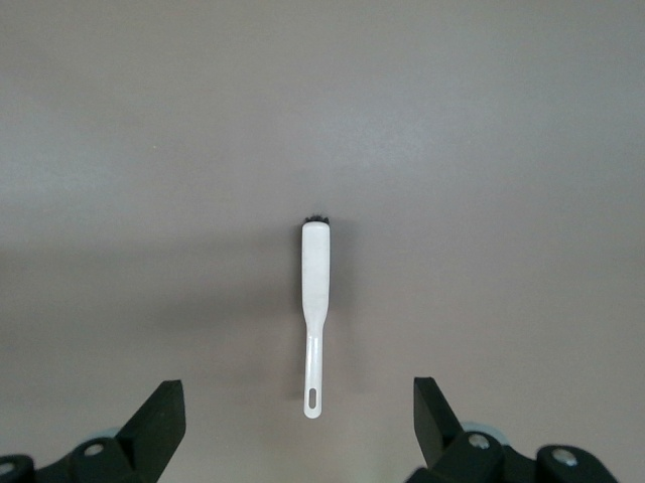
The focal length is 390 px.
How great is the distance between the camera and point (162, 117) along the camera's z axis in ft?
1.826

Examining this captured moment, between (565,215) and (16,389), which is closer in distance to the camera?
(565,215)

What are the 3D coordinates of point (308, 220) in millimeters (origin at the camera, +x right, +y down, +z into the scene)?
(-24, -33, 580)

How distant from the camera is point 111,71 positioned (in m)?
0.547

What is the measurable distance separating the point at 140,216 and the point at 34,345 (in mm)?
281

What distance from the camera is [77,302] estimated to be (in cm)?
60.7

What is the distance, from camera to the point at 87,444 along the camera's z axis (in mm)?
128

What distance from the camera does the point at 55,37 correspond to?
21.23 inches

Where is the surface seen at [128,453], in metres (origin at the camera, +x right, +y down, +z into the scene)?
(-0.056, 0.060, 0.110)

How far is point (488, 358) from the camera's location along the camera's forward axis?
61.8cm

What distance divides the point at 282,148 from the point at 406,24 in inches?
9.45

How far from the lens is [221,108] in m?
0.554

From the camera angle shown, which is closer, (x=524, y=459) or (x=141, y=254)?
(x=524, y=459)

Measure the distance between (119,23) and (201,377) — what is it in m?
0.538

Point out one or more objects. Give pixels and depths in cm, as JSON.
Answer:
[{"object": "brush", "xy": [315, 292], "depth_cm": 55.3}]

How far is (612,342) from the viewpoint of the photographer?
2.004ft

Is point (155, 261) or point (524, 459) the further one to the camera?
point (155, 261)

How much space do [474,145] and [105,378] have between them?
681 mm
